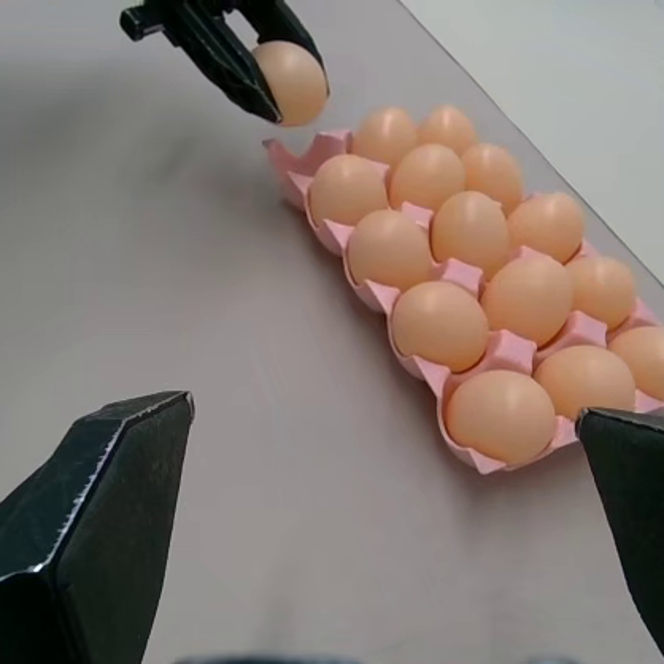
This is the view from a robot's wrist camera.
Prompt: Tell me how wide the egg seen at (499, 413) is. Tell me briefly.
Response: Measured across, the egg seen at (499, 413) comes to 1.6 inches.

